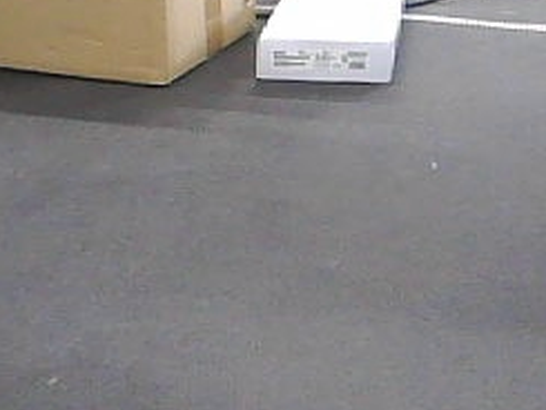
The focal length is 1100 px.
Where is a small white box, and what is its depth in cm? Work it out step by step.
Position in the image: (335, 25)
Edges: (278, 5), (401, 10)
Size in pixels = √((401 − 278)² + (10 − 5)²) = 123 px
Physical size ≈ 13.7 cm
Depth = focal length × physical size / size in pixels = 1100 × 13.7 / 123 = 122.5 cm
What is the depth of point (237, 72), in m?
1.173
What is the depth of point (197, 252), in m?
0.775
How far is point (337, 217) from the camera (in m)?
0.829
